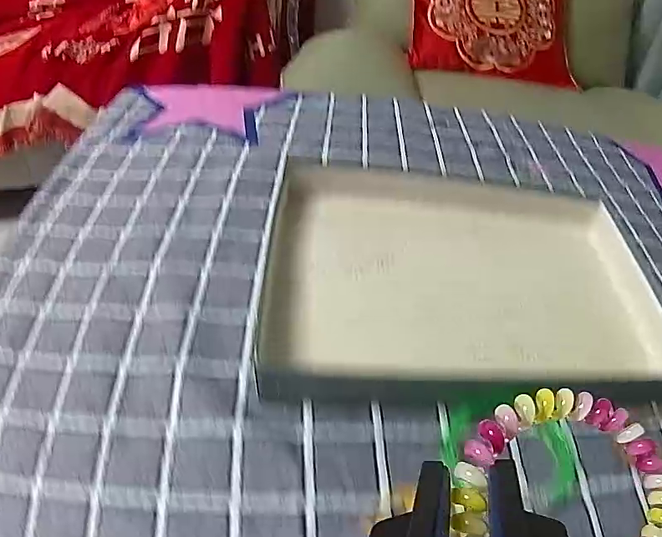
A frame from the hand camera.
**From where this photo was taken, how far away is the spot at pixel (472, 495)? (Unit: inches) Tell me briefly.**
In camera coordinates, the spot at pixel (472, 495) has a depth of 4.6 inches.

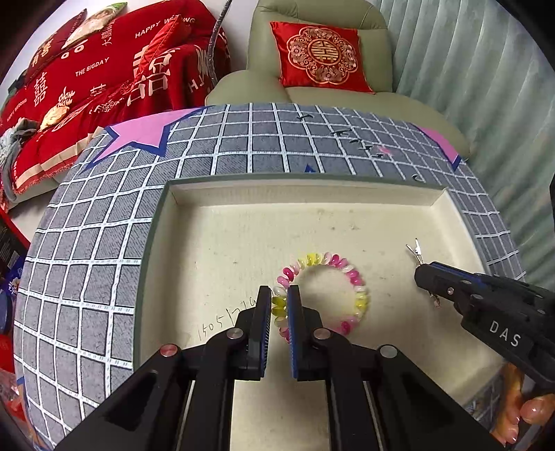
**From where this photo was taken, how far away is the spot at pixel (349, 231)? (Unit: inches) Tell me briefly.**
In camera coordinates, the spot at pixel (349, 231) has a depth of 7.1 inches.

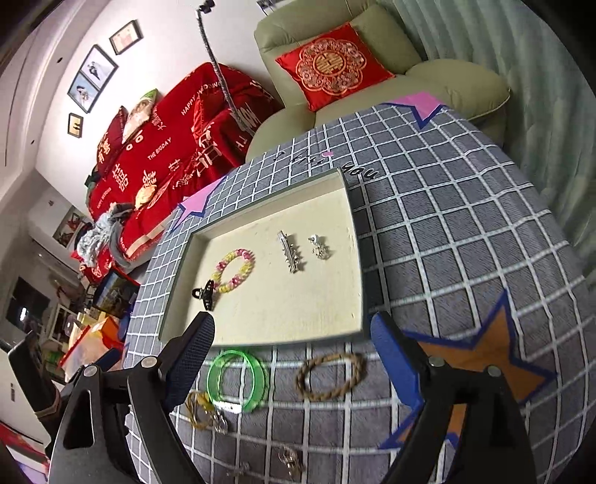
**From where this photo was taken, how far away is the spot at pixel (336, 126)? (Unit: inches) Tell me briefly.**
In camera coordinates, the spot at pixel (336, 126) has a depth of 16.4 inches.

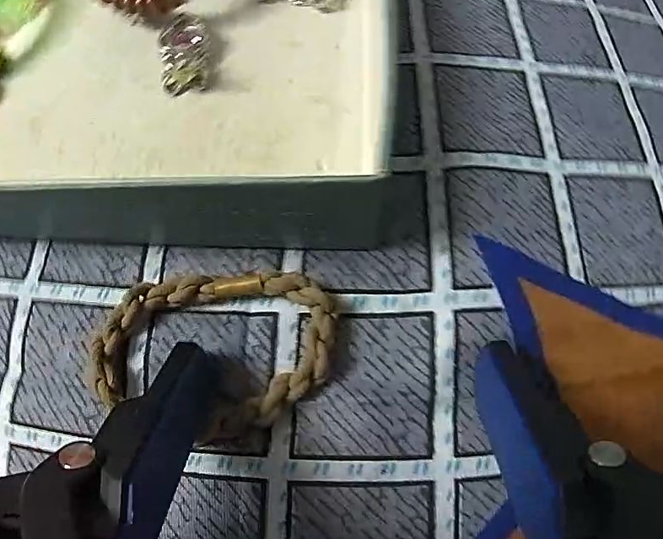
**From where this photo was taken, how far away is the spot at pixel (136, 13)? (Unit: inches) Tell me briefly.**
In camera coordinates, the spot at pixel (136, 13) has a depth of 6.4 inches.

